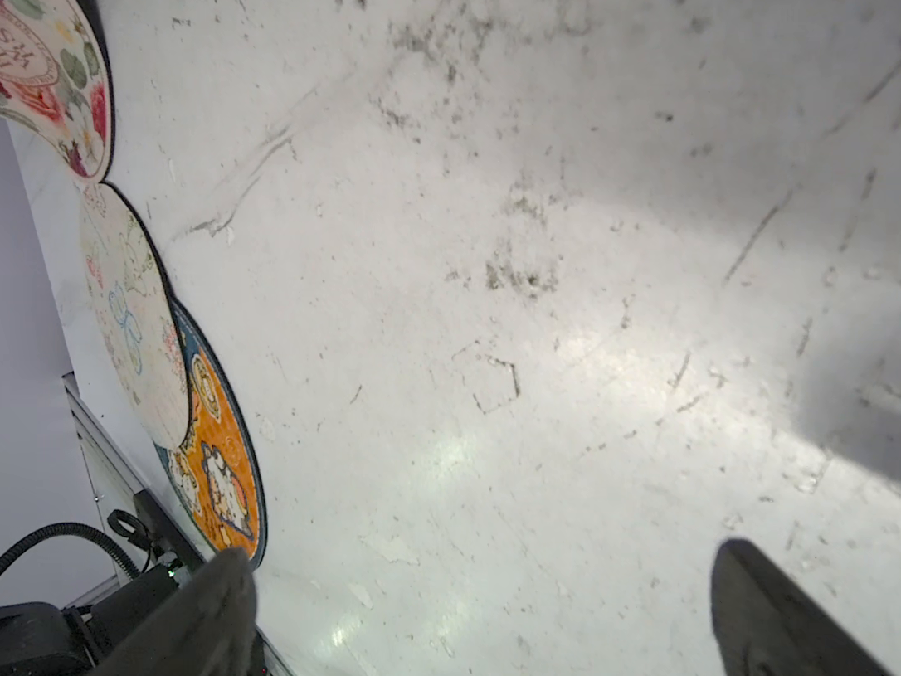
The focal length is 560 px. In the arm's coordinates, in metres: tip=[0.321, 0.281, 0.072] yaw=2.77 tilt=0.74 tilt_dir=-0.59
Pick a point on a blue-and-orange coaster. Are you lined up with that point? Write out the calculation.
Blue-and-orange coaster: at (214, 473)
Where the gripper would land if lowered vertically: (636, 428)
Gap right in the picture ≈ -0.263 m
Gap up in the picture ≈ -0.145 m
Picture right, in the arm's axes = (cos(yaw), sin(yaw)) = (cos(2.77), sin(2.77)) = (-0.932, 0.363)
Picture up, in the arm's axes = (-sin(yaw), cos(yaw)) = (-0.363, -0.932)
Move = gap right × picture right + gap up × picture up = -0.263 × (-0.932, 0.363) + (-0.145) × (-0.363, -0.932) = (0.298, 0.040) m
New position = tip + move = (0.321, 0.281) + (0.298, 0.040) = (0.619, 0.321) m
Distance to move = √(0.298² + 0.040²) = 0.301 m
Lined up (within 0.02 m)? 0.301 ≥ 0.02, so no
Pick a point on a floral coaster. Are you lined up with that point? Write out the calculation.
Floral coaster: at (125, 279)
Where the gripper would land if lowered vertically: (636, 428)
Gap right in the picture ≈ -0.344 m
Gap up in the picture ≈ -0.046 m (measured in the arm's xy plane; from this camera angle, the point appears above the landing spot)
Picture right, in the arm's axes = (cos(yaw), sin(yaw)) = (cos(2.77), sin(2.77)) = (-0.932, 0.363)
Picture up, in the arm's axes = (-sin(yaw), cos(yaw)) = (-0.363, -0.932)
Move = gap right × picture right + gap up × picture up = -0.344 × (-0.932, 0.363) + (-0.046) × (-0.363, -0.932) = (0.337, -0.082) m
New position = tip + move = (0.321, 0.281) + (0.337, -0.082) = (0.658, 0.199) m
Distance to move = √(0.337² + (-0.082)²) = 0.347 m
Lined up (within 0.02 m)? 0.347 ≥ 0.02, so no
